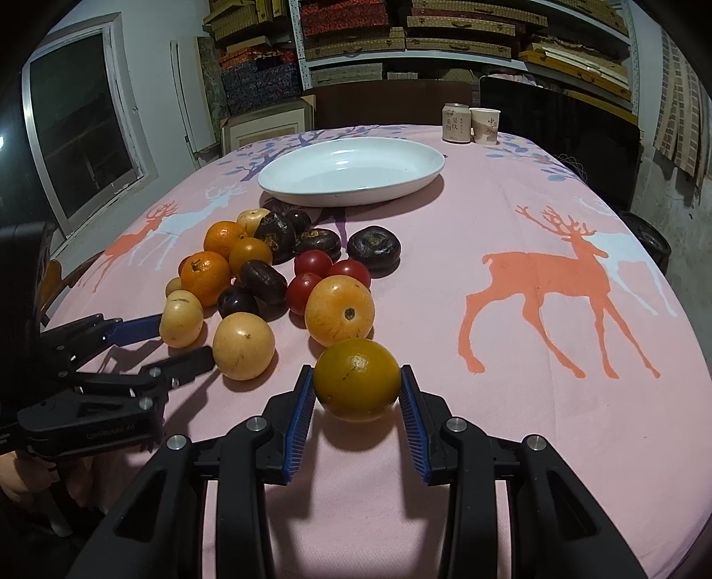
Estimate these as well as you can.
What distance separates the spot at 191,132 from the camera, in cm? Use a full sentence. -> The estimated depth of the spot at 191,132 from the camera is 118.7 centimetres.
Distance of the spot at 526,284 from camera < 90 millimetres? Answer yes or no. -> No
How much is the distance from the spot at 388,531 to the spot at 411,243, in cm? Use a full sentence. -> The spot at 388,531 and the spot at 411,243 are 22.1 centimetres apart.
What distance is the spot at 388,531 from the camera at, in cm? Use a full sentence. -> In this image, the depth of the spot at 388,531 is roughly 9.3 centimetres.
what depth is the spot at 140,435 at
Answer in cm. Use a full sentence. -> Measured from the camera, the spot at 140,435 is 8.5 centimetres away.
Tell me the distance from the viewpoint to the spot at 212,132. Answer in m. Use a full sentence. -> In camera coordinates, the spot at 212,132 has a depth of 1.341 metres.
